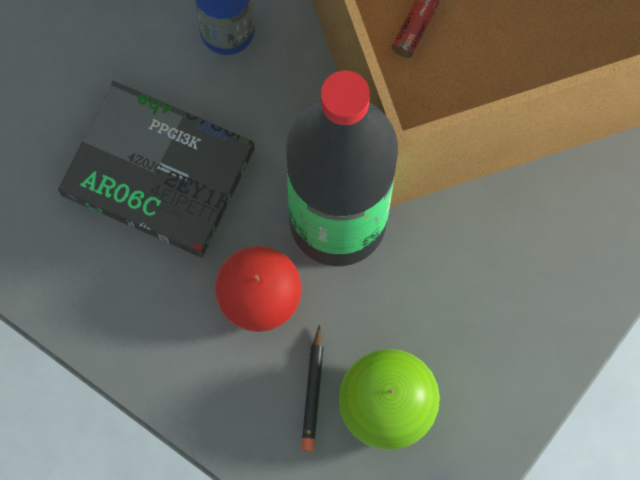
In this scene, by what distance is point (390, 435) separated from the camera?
4.317 ft

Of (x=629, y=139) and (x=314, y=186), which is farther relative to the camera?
(x=629, y=139)

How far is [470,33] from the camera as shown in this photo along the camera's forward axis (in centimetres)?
144.8

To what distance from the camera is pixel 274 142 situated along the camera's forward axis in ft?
4.686

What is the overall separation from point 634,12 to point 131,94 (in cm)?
40.6

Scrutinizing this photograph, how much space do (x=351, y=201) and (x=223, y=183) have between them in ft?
0.655

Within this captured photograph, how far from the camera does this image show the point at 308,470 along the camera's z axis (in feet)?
4.478

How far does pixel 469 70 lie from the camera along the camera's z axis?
4.727 ft

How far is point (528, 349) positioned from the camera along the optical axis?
138.9 centimetres

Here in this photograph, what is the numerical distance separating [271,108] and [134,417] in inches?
10.47

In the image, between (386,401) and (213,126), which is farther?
(213,126)

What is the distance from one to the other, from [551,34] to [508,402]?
0.979 ft

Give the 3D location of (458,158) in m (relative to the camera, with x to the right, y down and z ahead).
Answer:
(0.102, -0.060, 1.344)

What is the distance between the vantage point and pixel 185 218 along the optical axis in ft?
4.564

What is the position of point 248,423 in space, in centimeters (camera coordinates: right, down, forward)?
(-5.4, 13.9, 137.3)

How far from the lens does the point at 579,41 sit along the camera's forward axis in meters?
1.447

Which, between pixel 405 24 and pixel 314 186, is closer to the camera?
pixel 314 186
